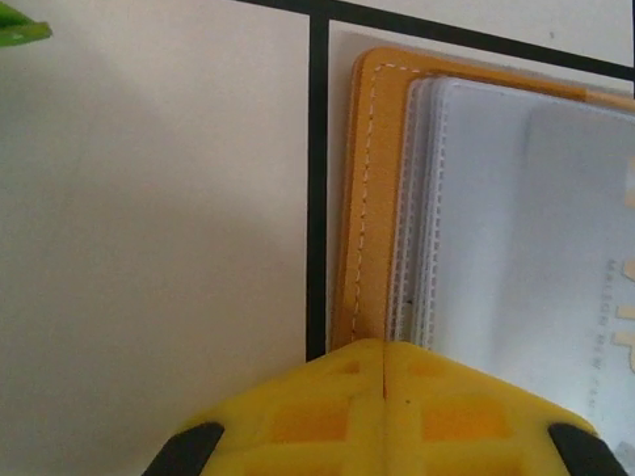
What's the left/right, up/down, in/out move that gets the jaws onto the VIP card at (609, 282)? right by 2.0 inches; up by 0.1 inches; forward by 0.8 inches
